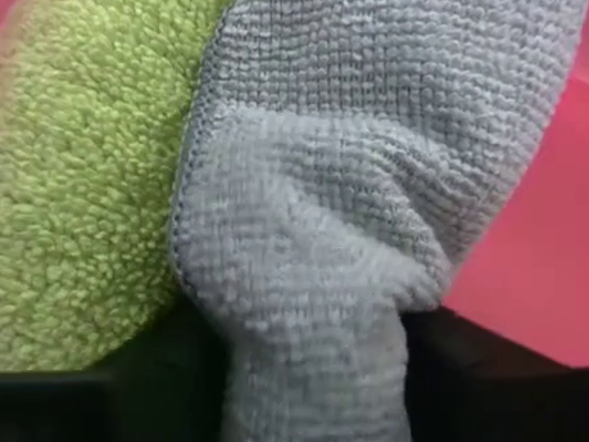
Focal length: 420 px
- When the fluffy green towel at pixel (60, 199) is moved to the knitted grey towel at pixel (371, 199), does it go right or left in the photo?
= right
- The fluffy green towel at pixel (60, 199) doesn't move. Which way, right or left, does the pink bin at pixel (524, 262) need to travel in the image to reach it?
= left
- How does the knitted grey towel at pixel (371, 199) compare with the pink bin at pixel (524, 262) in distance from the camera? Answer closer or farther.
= closer
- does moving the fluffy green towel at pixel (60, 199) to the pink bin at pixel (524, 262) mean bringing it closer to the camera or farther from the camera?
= farther
